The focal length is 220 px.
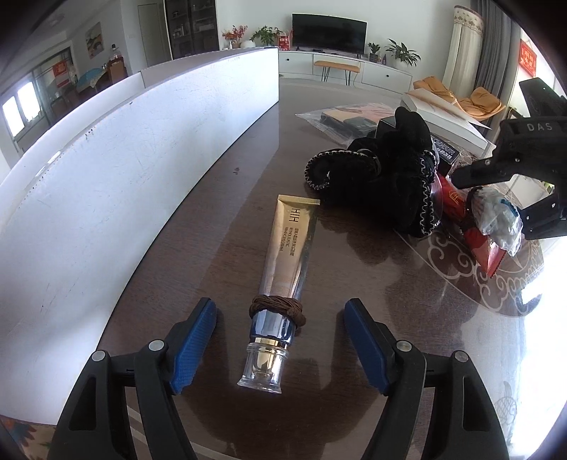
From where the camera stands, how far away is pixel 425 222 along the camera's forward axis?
127 millimetres

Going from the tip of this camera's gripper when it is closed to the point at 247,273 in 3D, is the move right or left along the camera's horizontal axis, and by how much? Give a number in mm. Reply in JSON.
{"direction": "left", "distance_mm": 19}

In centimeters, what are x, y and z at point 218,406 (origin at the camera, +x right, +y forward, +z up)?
(-3.2, 9.2, -8.7)

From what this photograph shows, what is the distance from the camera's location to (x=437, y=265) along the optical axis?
13.7 cm

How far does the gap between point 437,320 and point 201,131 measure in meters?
0.24

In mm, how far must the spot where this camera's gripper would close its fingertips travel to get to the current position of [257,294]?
13

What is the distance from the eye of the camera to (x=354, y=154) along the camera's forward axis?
15.5 centimetres

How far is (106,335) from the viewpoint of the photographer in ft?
0.36

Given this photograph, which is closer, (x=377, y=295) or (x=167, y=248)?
(x=377, y=295)

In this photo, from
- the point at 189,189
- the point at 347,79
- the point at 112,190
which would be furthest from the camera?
the point at 347,79

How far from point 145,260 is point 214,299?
0.07 m

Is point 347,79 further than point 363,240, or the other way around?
point 347,79

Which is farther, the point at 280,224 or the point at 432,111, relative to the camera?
the point at 432,111

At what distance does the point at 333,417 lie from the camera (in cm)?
8.7

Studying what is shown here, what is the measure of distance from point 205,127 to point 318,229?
0.13 m

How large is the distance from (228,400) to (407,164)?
0.622 feet

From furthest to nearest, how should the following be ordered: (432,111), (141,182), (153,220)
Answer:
(432,111) > (153,220) > (141,182)

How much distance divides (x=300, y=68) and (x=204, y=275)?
286.5cm

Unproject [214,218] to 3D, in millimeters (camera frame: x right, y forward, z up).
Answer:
(-49, 164, 21)

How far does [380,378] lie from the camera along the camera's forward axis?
0.06m

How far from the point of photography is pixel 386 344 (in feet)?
0.24

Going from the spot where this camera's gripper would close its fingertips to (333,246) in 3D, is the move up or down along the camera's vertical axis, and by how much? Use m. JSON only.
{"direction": "up", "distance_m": 0.034}

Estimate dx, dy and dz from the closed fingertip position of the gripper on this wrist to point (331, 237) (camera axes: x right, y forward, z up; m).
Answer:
(0.039, 0.022, 0.040)

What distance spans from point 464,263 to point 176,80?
0.27 metres

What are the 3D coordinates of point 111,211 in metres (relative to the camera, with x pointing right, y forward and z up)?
(-0.100, 0.102, 0.021)

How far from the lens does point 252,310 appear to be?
0.11m

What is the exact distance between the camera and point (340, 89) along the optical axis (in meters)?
0.38
